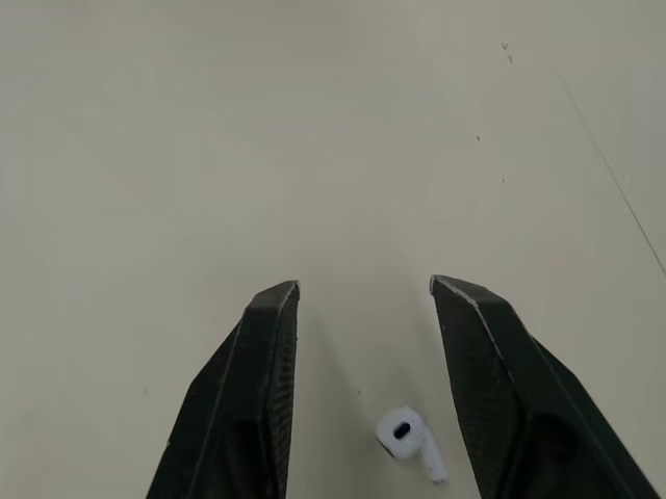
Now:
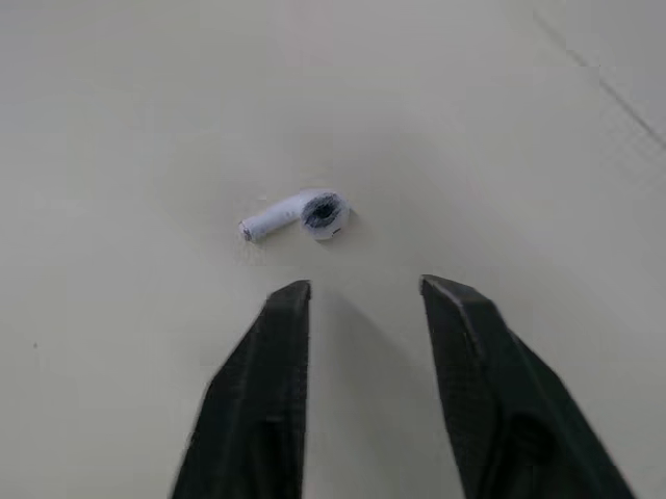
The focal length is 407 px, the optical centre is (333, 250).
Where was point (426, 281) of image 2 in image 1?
on the gripper
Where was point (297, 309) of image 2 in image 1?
on the gripper
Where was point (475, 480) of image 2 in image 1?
on the gripper
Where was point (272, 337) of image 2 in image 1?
on the gripper
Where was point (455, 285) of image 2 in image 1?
on the gripper
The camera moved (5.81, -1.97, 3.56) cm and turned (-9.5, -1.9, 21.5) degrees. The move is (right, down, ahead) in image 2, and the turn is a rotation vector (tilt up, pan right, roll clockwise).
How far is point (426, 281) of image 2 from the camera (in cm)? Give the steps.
In image 1: it moves with the camera, so can't triangulate
Estimated depth ~ 9.4 cm
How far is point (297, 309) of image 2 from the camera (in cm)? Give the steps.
In image 1: it moves with the camera, so can't triangulate
Estimated depth ~ 7.8 cm
